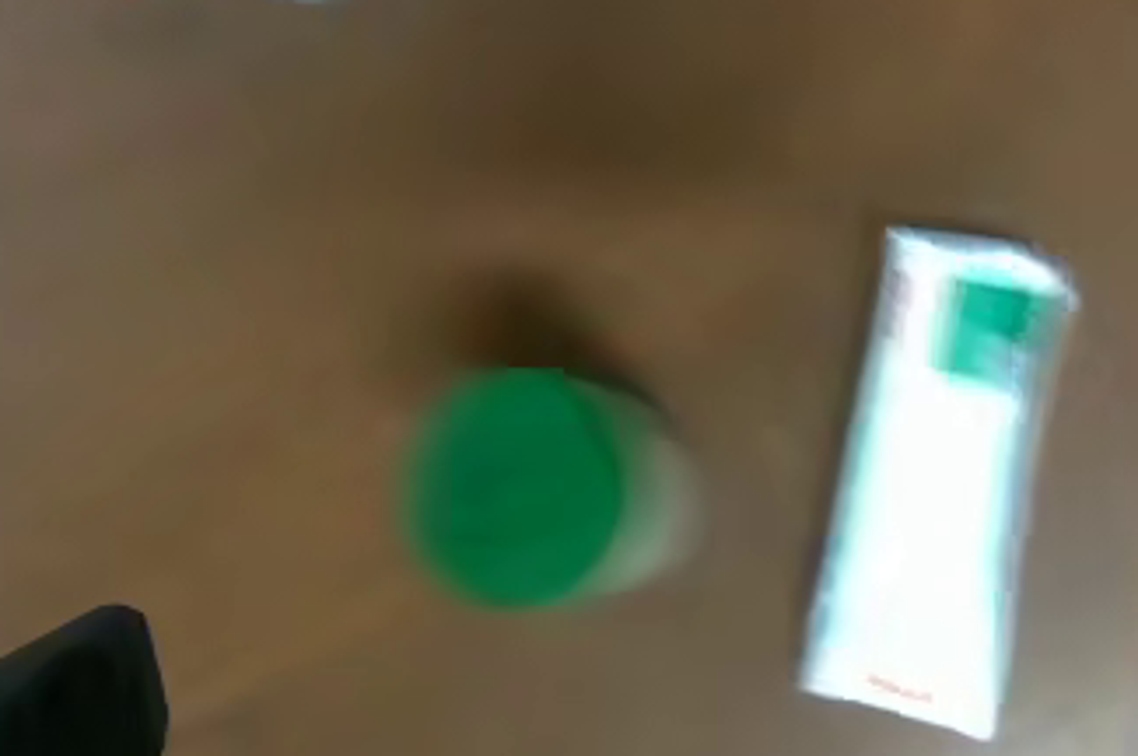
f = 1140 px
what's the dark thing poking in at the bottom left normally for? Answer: It looks like a gripper fingertip, which is normally used for grasping objects.
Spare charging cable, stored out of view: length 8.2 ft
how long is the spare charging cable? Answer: The spare charging cable is 8.2 ft long.
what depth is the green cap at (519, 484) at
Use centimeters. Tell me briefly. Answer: About 30.3 cm.
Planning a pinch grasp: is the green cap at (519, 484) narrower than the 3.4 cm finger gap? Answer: no
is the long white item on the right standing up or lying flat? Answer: It's lying flat on the brown surface.
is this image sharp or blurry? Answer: It's blurry, with soft edges and very little fine detail.
